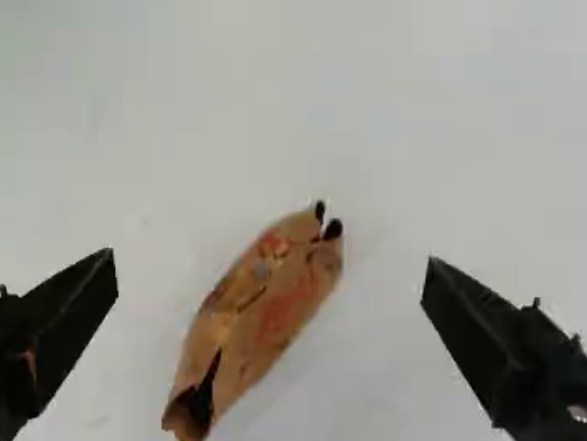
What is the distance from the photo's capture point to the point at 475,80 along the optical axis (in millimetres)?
976

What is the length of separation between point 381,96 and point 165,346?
74.5 cm

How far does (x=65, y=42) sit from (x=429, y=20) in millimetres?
927

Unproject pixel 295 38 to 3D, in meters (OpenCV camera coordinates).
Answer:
(0.005, -0.459, 0.951)

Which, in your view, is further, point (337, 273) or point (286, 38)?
point (286, 38)

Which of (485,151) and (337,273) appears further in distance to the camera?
(485,151)

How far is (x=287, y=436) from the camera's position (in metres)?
0.83

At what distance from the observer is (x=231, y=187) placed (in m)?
0.89

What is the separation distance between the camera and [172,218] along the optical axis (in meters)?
0.87

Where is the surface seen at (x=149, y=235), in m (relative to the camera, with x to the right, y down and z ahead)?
(-0.319, 0.030, 0.858)

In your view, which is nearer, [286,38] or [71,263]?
[71,263]

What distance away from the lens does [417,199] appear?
0.92 m

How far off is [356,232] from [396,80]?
39.2 cm

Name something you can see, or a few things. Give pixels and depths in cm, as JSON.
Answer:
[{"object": "bag", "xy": [254, 321], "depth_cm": 58.6}]

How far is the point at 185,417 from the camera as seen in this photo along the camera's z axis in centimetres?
52.1

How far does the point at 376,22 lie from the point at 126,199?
29.84 inches

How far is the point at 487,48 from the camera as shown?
99.2 centimetres

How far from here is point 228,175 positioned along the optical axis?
2.919 ft
